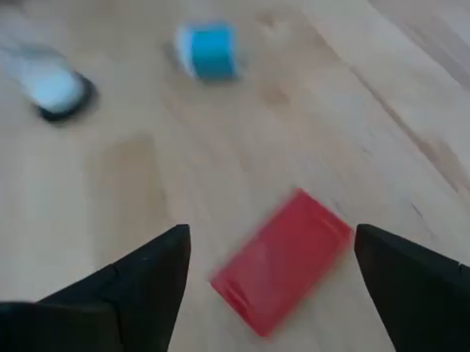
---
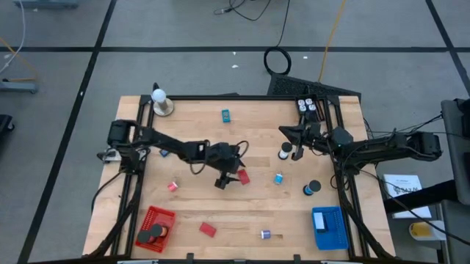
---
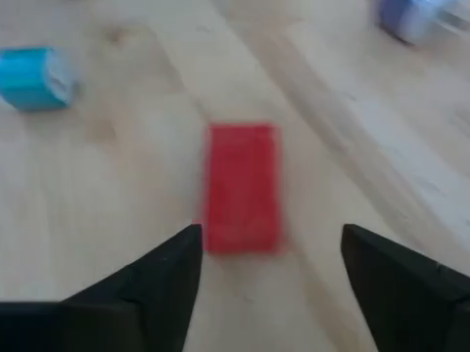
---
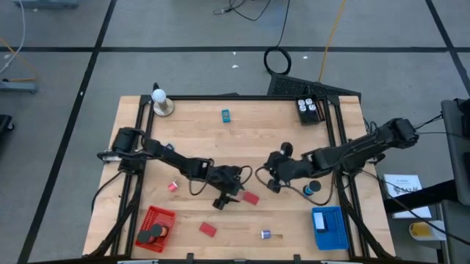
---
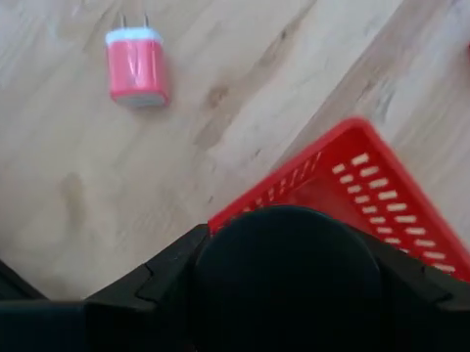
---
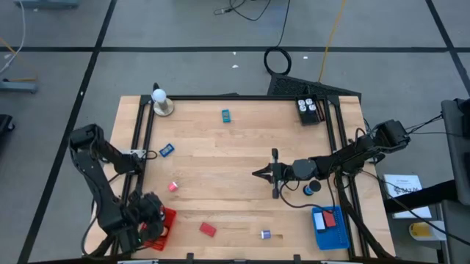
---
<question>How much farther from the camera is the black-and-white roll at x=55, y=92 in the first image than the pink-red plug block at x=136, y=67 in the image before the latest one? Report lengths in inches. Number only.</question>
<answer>2.4</answer>
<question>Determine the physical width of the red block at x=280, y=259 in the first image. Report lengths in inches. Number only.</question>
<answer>1.3</answer>
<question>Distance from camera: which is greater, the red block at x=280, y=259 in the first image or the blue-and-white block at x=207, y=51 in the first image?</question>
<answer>blue-and-white block</answer>
